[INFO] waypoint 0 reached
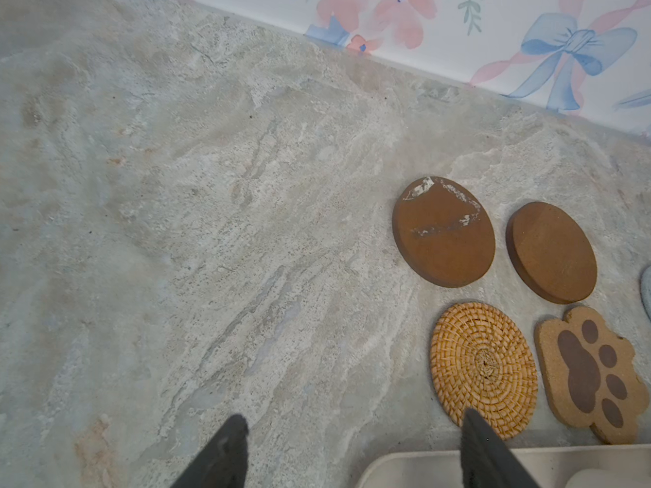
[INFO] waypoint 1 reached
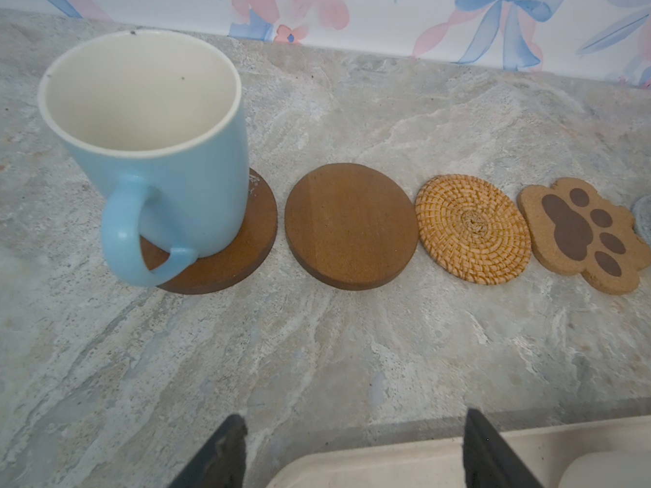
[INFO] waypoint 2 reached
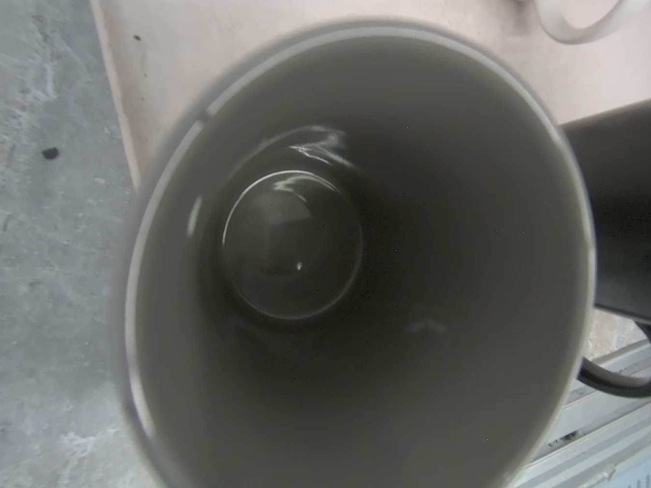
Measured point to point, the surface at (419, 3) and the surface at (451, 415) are 7in apart.
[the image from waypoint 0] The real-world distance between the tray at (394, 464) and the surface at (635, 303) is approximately 13in.
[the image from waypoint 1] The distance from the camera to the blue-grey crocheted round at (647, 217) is 12in.
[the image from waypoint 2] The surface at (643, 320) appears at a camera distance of 4in.
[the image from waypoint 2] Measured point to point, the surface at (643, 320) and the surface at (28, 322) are 9in apart.
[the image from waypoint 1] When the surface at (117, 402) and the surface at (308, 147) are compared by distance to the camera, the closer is the surface at (117, 402).
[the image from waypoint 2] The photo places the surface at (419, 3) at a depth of 6in.
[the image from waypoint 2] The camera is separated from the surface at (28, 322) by 6in.
